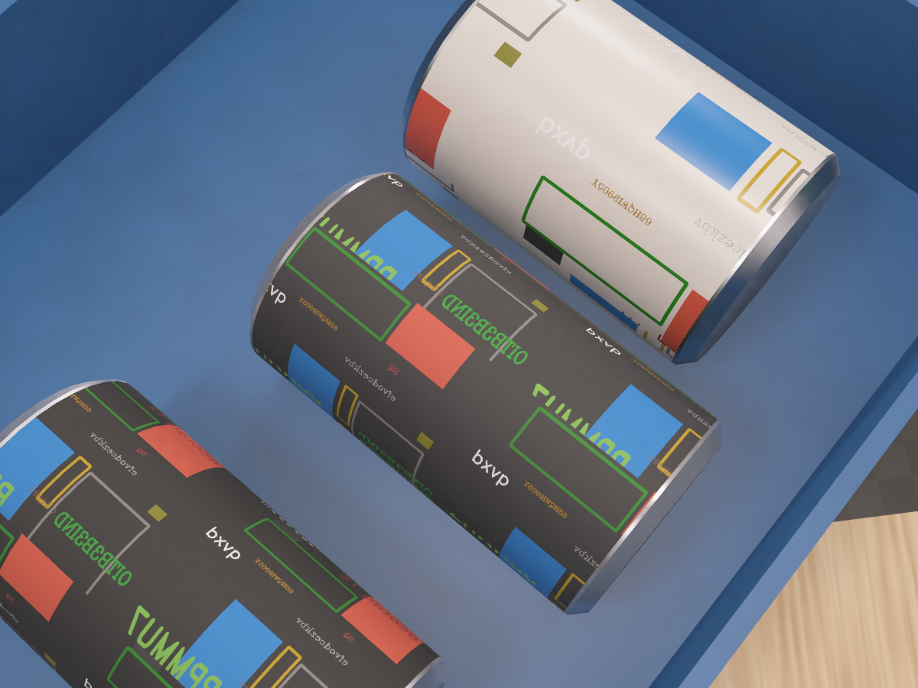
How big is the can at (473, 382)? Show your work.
Physical size ≈ 12.1 cm
Edges: (289, 234), (656, 528)
Size in pixels = √((656 − 289)² + (528 − 234)²) = 470 px
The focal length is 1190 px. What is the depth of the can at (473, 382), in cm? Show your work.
Depth = focal length × physical size ÷ size in pixels = 1190 × 12.1 ÷ 470 = 30.6 cm
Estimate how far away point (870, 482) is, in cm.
36.0
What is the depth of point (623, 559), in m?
0.291
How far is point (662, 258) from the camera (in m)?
0.314
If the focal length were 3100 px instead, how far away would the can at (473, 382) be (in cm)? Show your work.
Depth = focal length × physical size ÷ size in pixels = 3100 × 12.1 ÷ 470 = 79.8 cm
